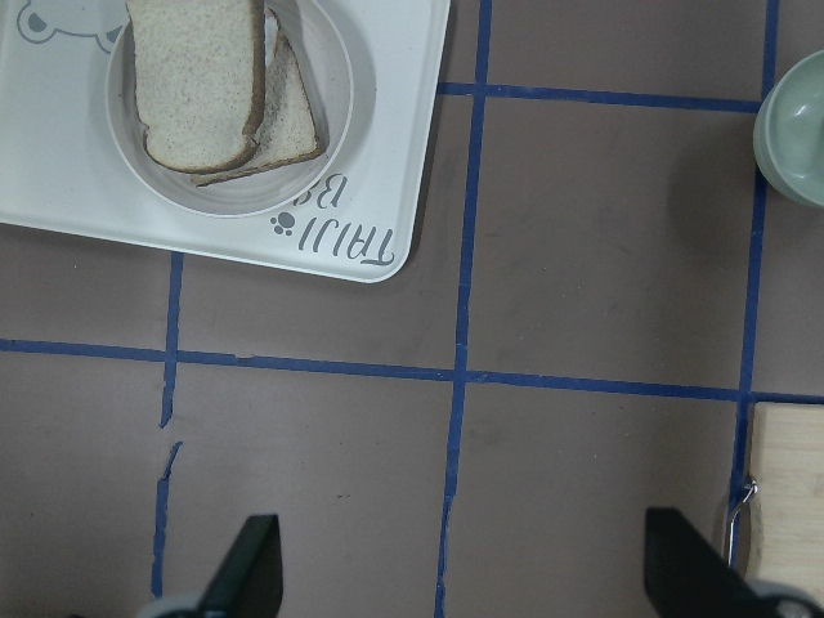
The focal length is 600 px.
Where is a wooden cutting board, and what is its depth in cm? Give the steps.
Pixel: (788, 431)
Edges: (785, 404), (785, 583)
Size in the image = 583 - 404 = 179 px
Real size ≈ 14.6 cm
Depth = focal length * real size / size in the image = 600 * 14.6 / 179 = 48.9 cm
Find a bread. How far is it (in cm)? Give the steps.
Pixel: (198, 48)
Edges: (136, 87), (264, 84)
Size in the image = sqrt((264 - 136)^2 + (87 - 84)^2) = 128 px
Real size ≈ 10.0 cm
Depth = focal length * real size / size in the image = 600 * 10.0 / 128 = 46.9 cm
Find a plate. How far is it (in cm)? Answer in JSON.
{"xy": [318, 45], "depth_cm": 50.0}
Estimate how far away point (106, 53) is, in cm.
50.4
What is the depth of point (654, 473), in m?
0.500
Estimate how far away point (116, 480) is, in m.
0.506
